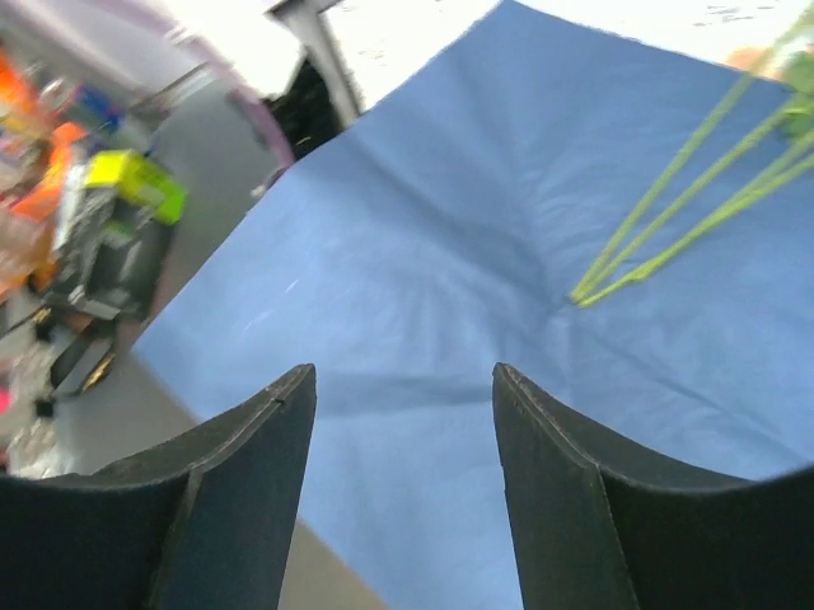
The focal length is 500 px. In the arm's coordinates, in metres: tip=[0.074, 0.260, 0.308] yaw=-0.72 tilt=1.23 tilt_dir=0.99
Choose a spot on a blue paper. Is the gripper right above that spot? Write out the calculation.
Blue paper: pixel (416, 254)
Where the gripper would land: (537, 444)
Gap right in the image ≈ -0.081 m
Gap up in the image ≈ 0.158 m
Image right, in the arm's axes = (cos(yaw), sin(yaw)) = (cos(-0.72), sin(-0.72)) = (0.752, -0.659)
Image up, in the arm's axes = (-sin(yaw), cos(yaw)) = (0.659, 0.752)
Move = gap right * image right + gap up * image up = -0.081 * (0.752, -0.659) + 0.158 * (0.659, 0.752) = (0.043, 0.172) m
Goal = tip + move = (0.074, 0.260) + (0.043, 0.172) = (0.117, 0.432) m
Length of the move = sqrt(0.043^2 + 0.172^2) = 0.177 m
Lined up (within 0.02 m)? 0.177 >= 0.02, so no
